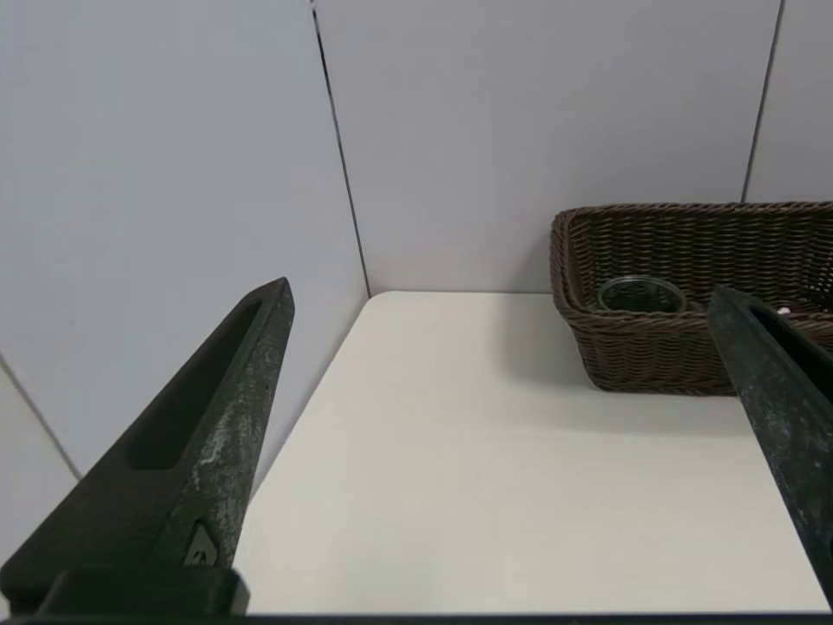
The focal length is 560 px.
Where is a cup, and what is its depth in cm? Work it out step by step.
Position in the image: (639, 296)
Edges: (597, 294), (683, 294)
Span in the image = 683 − 597 = 86 px
True span ≈ 7.6 cm
Distance = focal length × true span / span in the image = 560 × 7.6 / 86 = 49.5 cm
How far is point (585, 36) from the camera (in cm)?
48.7
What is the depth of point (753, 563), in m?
0.344
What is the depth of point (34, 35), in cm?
25.0
